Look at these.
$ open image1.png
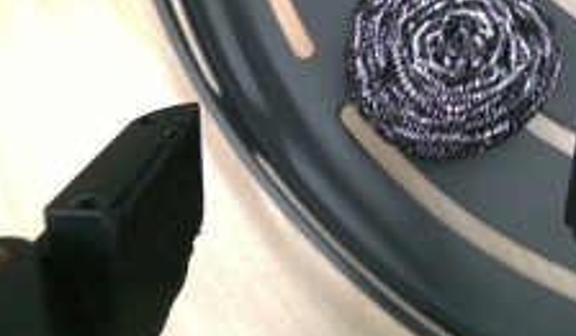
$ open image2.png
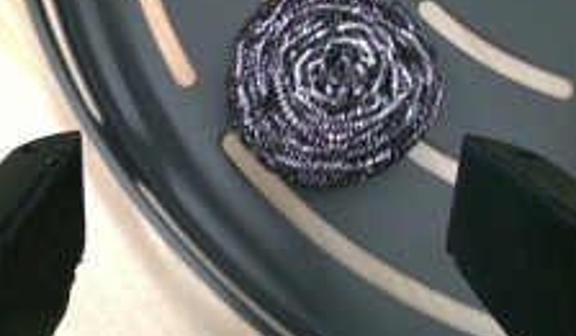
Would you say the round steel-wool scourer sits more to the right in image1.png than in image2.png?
yes
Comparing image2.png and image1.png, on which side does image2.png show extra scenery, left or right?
right
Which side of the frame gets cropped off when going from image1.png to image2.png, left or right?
left
